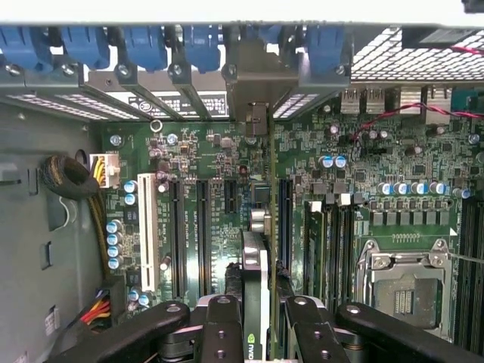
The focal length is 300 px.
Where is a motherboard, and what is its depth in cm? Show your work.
Pixel: (368, 209)
Edges: (106, 199), (459, 229)
Size in pixels = √((459 − 106)² + (229 − 199)²) = 354 px
True size ≈ 27.4 cm
Depth = focal length × true size / size in pixels = 300 × 27.4 / 354 = 23.2 cm
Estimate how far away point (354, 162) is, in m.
0.225
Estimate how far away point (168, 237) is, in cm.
22.6
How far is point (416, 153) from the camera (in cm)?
21.6
